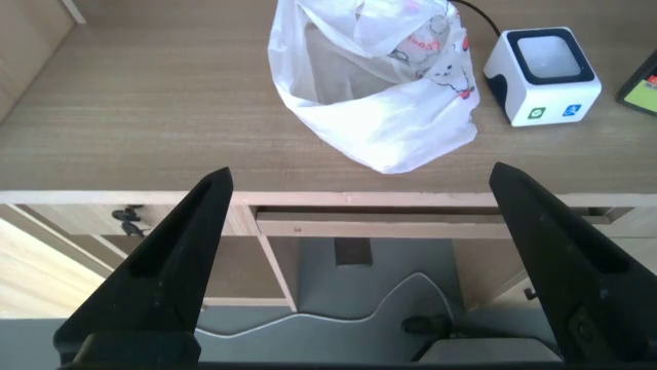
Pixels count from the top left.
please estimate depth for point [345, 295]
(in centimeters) about 101.6 cm
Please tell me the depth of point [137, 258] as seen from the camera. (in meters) about 0.082 m
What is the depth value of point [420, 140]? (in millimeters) about 352 mm
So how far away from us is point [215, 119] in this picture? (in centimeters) about 43.6 cm
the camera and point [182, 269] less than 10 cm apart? yes
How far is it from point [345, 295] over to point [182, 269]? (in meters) about 0.976 m
